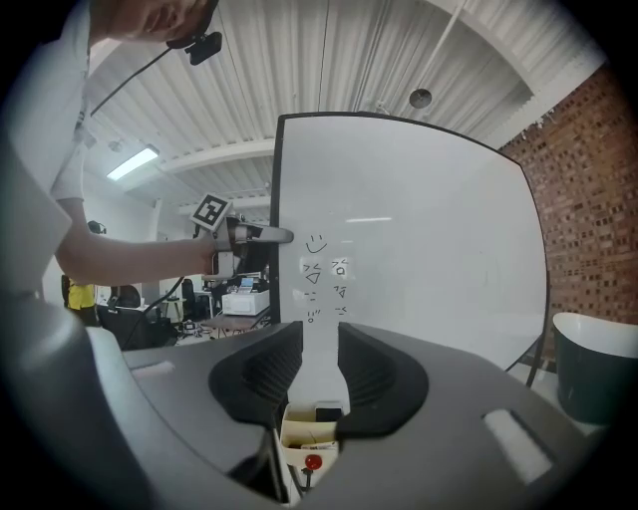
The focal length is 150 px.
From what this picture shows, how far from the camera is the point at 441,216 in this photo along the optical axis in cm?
31.8

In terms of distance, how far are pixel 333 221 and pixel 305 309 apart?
0.185 m

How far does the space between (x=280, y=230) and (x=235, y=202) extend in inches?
135.96

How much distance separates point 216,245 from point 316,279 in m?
0.198

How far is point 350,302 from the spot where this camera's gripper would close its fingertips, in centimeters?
20.0

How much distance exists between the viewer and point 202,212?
0.772 ft

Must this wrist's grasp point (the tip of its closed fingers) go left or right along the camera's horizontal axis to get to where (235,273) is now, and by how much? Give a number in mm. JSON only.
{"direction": "left", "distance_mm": 158}

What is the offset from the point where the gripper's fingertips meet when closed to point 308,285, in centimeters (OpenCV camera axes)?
(-1.5, 1.6, 18.3)

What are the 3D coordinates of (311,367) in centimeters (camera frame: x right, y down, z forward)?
(-1.8, 24.6, 27.0)

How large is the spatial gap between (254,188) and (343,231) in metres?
3.085

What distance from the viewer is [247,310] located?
162.7 centimetres

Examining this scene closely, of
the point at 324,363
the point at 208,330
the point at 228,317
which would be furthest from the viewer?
the point at 208,330

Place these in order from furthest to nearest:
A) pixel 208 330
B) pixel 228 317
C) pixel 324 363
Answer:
pixel 208 330
pixel 228 317
pixel 324 363

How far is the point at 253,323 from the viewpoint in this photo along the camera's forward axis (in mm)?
1429

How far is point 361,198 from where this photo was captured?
0.314 metres

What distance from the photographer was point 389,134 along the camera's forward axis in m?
0.343

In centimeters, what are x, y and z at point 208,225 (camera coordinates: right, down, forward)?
(-19.6, -4.3, 23.1)

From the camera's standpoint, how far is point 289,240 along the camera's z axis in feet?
0.963

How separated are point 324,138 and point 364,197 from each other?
0.188 meters

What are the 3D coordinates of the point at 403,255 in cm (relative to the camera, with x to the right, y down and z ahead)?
(18.0, 1.2, 30.3)

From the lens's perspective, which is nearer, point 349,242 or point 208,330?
point 349,242

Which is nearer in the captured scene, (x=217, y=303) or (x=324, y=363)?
(x=324, y=363)

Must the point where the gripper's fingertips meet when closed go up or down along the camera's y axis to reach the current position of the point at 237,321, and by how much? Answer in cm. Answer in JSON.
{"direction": "down", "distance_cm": 72.3}

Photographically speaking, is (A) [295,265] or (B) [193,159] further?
(B) [193,159]

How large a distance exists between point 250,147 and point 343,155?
1912mm

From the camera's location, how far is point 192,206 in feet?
9.574

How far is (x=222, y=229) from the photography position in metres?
0.242
